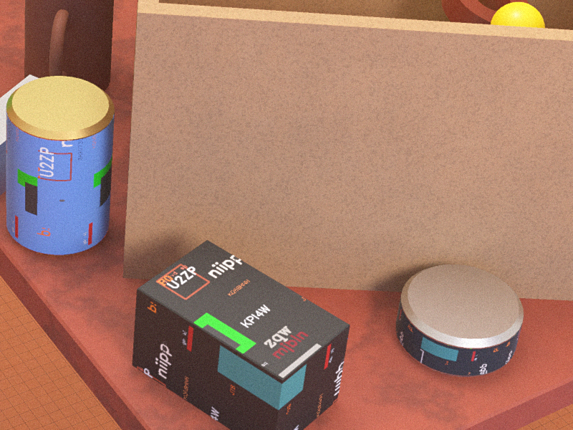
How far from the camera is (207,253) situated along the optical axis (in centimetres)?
111.8

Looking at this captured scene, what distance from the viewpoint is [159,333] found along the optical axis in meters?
1.091

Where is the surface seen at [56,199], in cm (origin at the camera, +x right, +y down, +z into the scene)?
(-15.9, -1.1, 116.9)

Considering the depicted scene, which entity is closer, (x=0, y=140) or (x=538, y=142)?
(x=538, y=142)

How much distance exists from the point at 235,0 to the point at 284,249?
0.254 meters

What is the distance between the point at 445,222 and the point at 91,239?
0.825ft

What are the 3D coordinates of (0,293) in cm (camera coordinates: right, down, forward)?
(-39.5, 10.8, 233.4)

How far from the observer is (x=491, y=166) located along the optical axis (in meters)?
1.146

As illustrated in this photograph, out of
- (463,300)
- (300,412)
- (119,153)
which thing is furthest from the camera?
(119,153)

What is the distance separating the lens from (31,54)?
134.0 centimetres

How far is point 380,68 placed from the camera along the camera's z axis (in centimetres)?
109.2

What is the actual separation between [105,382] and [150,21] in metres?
0.241

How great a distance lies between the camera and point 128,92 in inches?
54.05

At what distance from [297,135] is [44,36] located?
0.291 meters

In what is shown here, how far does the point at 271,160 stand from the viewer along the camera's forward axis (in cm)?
113.5

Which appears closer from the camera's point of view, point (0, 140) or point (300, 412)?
point (300, 412)

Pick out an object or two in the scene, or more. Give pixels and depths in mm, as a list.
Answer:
- mug (69, 39): 1317 mm

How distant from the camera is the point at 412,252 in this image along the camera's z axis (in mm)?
1191
